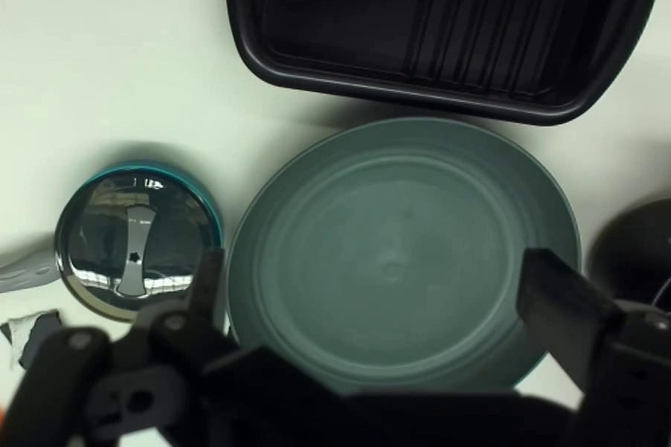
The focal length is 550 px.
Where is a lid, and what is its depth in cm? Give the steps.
Pixel: (137, 227)
Endpoints: (61, 270), (213, 203)
Span in the image = sqrt((213 - 61)**2 + (270 - 203)**2) = 166 px
Actual span ~ 11.9 cm
Depth = focal length * actual span / span in the image = 550 * 11.9 / 166 = 39.4 cm
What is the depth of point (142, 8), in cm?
35.5
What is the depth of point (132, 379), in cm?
11.2
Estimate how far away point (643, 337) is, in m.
0.108
